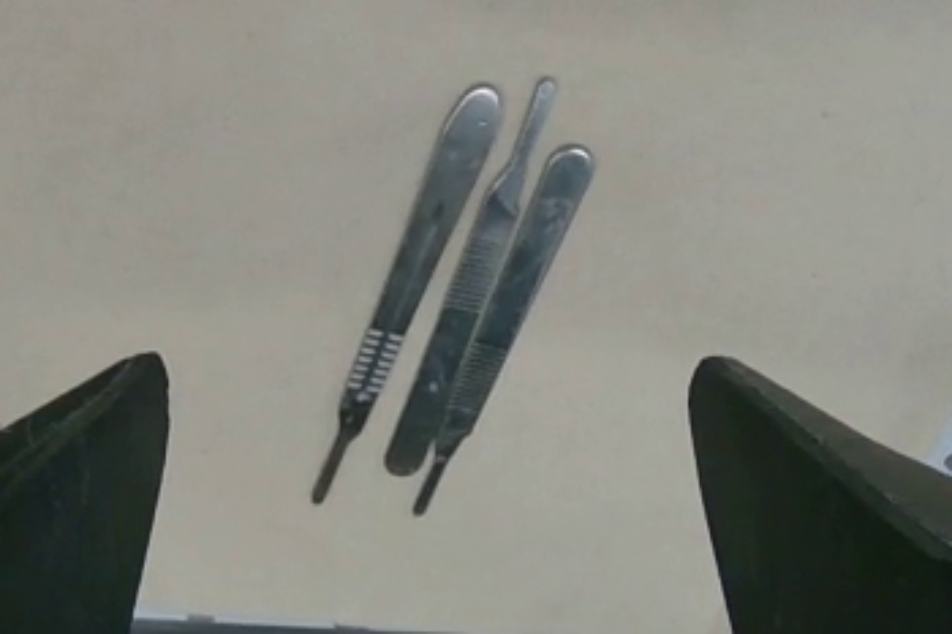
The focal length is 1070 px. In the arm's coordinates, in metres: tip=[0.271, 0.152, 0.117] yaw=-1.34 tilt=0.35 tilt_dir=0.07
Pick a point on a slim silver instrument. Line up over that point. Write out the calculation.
Slim silver instrument: pixel (499, 216)
Spot straight below the gripper: (405, 95)
Gap right in the image ≈ 0.022 m
Gap up in the image ≈ -0.033 m
Image right, in the arm's axes = (cos(yaw), sin(yaw)) = (cos(-1.34), sin(-1.34)) = (0.229, -0.973)
Image up, in the arm's axes = (-sin(yaw), cos(yaw)) = (0.973, 0.229)
Move = gap right * image right + gap up * image up = 0.022 * (0.229, -0.973) + (-0.033) * (0.973, 0.229) = (-0.027, -0.029) m
Target = tip + move = (0.271, 0.152) + (-0.027, -0.029) = (0.244, 0.123) m
Distance to move = sqrt((-0.027)^2 + (-0.029)^2) = 0.040 m
Lined up to begin with (within 0.02 m)? 0.040 >= 0.02, so no
